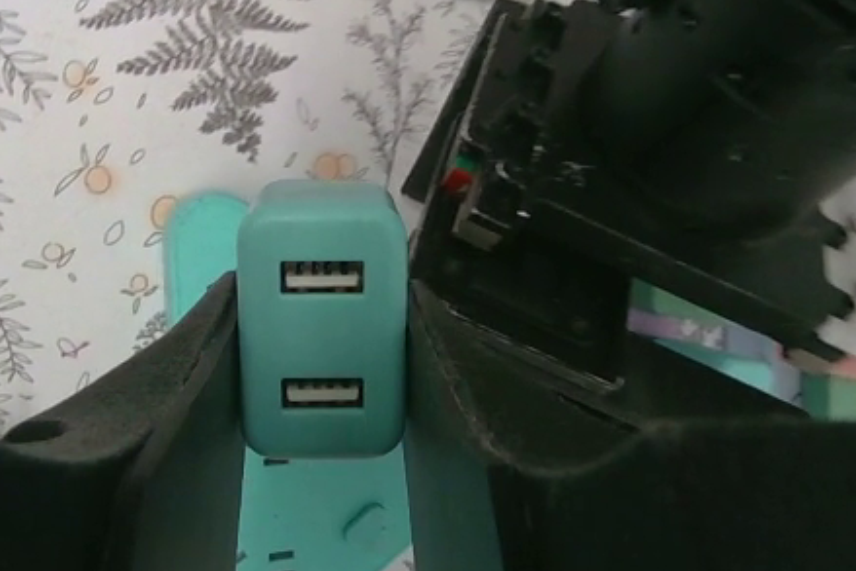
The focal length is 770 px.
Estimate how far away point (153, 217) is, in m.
0.252
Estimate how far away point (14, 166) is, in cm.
23.5
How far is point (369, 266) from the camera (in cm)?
11.4
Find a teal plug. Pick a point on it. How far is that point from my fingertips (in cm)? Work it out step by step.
Where the fingertips would meet: pixel (326, 294), depth ~ 14.9 cm
Teal plug: pixel (320, 246), depth ~ 11.4 cm
Ahead = object depth - fingertip depth = 11.4 - 14.9 = -3.5 cm
Right of the fingertips ~ 0.0 cm
Down from the fingertips ~ -1.2 cm
Straight-line distance = sqrt(ahead**2 + right**2 + down**2) = sqrt((-3.5)**2 + 0.0**2 + (-1.2)**2) = 3.7 cm
